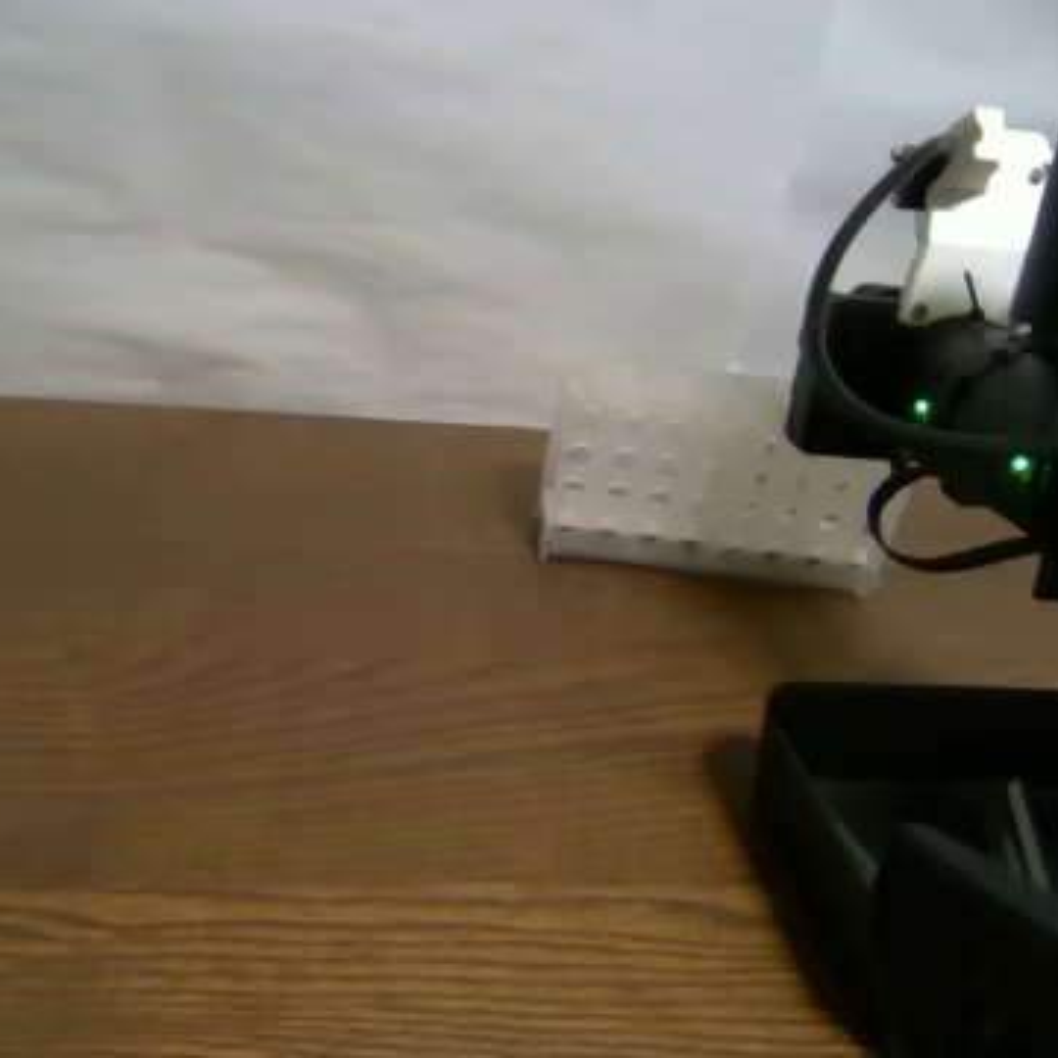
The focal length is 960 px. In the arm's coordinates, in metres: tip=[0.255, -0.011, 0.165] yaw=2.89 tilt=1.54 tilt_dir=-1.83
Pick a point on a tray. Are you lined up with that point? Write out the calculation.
Tray: at (1038, 853)
Where the gripper would land if lowered vertically: below the picture
Error right in the picture ≈ 0.238 m
Error up in the picture ≈ 0.193 m
Picture right, in the arm's axes = (cos(yaw), sin(yaw)) = (cos(2.89), sin(2.89)) = (-0.969, 0.249)
Picture up, in the arm's axes = (-sin(yaw), cos(yaw)) = (-0.249, -0.969)
Move = error right * picture right + error up * picture up = 0.238 * (-0.969, 0.249) + 0.193 * (-0.249, -0.969) = (-0.279, -0.128) m
New position = tip + move = (0.255, -0.011) + (-0.279, -0.128) = (-0.024, -0.139) m
Length of the move = sqrt((-0.279)^2 + (-0.128)^2) = 0.307 m
Lined up (within 0.02 m)? 0.307 >= 0.02, so no
